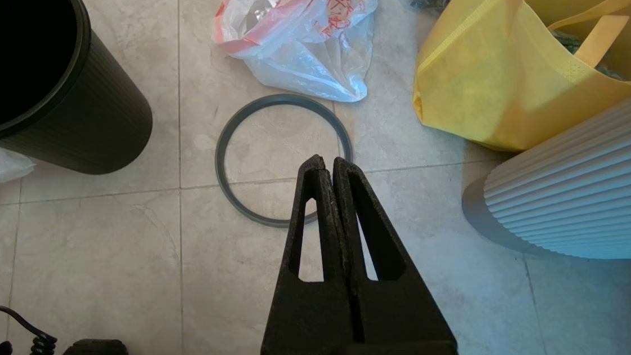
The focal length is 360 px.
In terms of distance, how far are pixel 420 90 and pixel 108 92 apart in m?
0.519

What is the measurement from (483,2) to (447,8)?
0.075m

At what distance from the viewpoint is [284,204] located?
664 millimetres

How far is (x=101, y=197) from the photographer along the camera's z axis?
0.660 meters

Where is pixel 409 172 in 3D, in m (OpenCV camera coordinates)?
(0.175, -0.009, 0.682)

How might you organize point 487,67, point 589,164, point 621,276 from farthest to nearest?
point 621,276
point 487,67
point 589,164

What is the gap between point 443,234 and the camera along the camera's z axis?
0.658m

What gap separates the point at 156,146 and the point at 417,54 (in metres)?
0.546

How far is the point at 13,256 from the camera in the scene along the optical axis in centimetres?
62.8

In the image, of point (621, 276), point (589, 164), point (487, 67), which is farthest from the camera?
point (621, 276)

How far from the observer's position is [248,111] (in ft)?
2.289

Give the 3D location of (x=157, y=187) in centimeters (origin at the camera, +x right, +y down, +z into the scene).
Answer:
(-29.9, 1.8, 66.7)

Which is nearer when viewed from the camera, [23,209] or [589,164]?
[589,164]

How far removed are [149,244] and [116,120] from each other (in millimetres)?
229

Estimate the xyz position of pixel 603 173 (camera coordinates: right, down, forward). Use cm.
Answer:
(27.0, -0.4, 34.4)

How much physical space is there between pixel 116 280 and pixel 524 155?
68.6 cm

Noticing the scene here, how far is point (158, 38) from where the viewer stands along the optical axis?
727 millimetres

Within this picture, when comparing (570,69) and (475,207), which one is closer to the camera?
(570,69)

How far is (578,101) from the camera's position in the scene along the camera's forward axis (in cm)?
41.0

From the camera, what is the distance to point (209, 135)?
0.690m

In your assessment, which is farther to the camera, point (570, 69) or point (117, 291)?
point (117, 291)

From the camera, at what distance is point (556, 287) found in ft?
2.110

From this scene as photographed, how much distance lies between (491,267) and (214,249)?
0.496 meters
